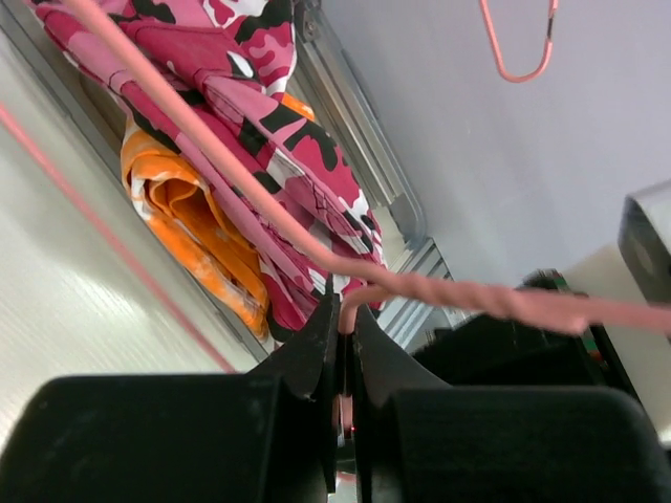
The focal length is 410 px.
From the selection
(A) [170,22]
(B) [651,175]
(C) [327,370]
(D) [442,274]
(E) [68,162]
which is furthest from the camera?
(D) [442,274]

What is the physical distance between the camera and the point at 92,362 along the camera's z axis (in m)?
0.36

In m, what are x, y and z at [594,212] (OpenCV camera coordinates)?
(0.312, -0.049, 0.498)

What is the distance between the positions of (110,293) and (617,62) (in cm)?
52.9

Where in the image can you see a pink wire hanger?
[503,300]

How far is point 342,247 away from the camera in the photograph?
0.38 metres

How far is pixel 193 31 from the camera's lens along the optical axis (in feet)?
1.04

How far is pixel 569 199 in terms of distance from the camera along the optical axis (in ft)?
1.66

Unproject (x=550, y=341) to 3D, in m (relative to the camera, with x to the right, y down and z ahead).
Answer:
(0.069, 0.029, 0.134)

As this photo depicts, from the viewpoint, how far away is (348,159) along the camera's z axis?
22.69 inches

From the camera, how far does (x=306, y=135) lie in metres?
0.34

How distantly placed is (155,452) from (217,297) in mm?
317

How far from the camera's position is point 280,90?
14.31 inches

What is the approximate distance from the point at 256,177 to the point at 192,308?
0.18 meters

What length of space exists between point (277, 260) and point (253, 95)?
0.396 feet

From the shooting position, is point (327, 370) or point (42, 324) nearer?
point (327, 370)

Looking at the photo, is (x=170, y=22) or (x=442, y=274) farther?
(x=442, y=274)

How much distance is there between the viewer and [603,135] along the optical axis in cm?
44.0
